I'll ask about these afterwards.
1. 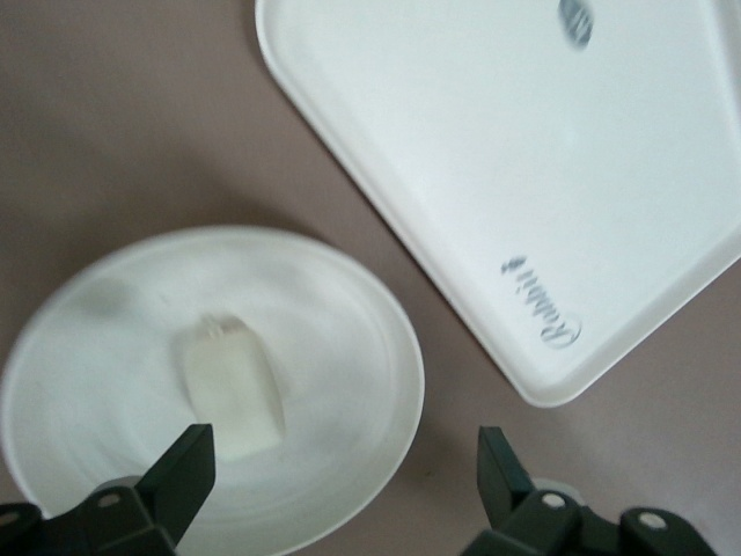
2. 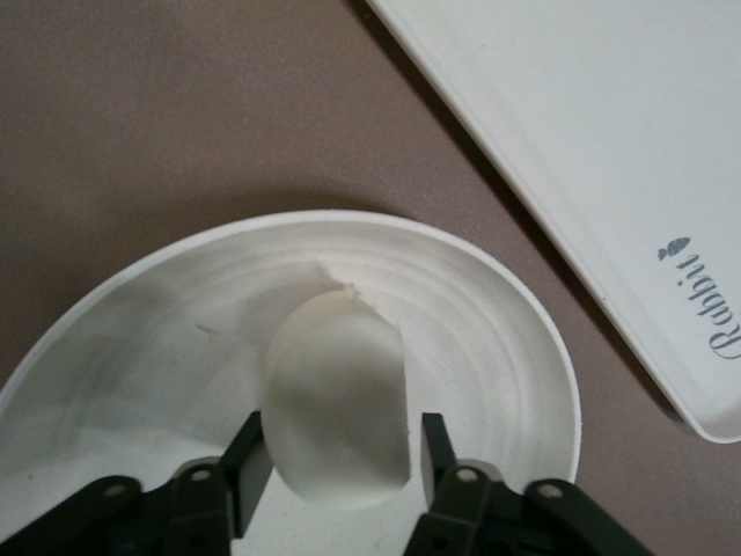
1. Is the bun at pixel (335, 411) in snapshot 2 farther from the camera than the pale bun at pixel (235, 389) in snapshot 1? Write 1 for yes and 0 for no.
0
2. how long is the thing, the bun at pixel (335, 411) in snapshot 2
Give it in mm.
65 mm
